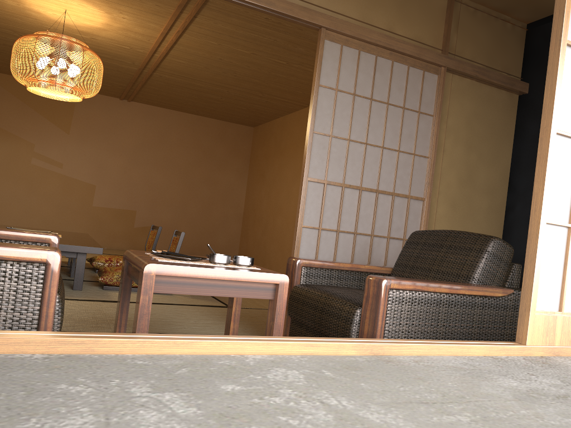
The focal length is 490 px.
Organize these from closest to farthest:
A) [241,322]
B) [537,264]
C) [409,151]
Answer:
1. [537,264]
2. [241,322]
3. [409,151]

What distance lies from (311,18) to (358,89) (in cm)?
135

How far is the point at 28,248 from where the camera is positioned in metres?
1.38

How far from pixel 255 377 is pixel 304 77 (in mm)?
5339

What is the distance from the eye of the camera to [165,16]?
4583mm

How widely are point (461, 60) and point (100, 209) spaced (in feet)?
20.9

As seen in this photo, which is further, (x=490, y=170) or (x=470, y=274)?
(x=490, y=170)

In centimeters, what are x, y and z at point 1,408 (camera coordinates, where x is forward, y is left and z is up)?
(68, 39, -25)

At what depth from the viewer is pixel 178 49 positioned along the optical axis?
215 inches

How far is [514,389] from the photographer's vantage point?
110cm

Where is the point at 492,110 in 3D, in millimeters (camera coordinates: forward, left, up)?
(3753, -1573, 865)

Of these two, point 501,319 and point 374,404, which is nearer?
point 374,404

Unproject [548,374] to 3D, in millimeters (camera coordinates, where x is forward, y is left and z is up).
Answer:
(1297, -690, -395)

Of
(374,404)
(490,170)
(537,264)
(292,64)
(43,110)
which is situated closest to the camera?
(374,404)

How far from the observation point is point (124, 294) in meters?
2.07

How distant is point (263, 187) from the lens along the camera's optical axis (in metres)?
8.43

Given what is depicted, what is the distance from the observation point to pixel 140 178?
27.5ft

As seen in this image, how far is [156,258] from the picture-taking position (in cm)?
186

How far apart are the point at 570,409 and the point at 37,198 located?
8.11 metres

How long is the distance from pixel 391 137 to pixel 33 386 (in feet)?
13.1

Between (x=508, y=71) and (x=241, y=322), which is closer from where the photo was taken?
(x=241, y=322)

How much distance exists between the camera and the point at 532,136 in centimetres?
407

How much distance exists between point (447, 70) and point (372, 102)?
0.92m
